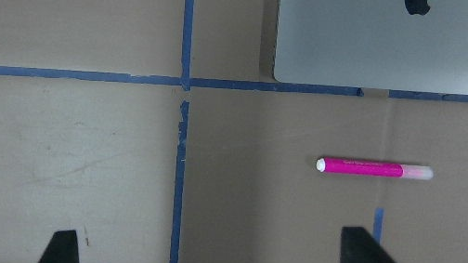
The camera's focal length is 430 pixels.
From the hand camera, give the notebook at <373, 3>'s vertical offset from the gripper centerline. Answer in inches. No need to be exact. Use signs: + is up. 4
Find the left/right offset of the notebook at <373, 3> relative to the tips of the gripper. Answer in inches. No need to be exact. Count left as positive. -8
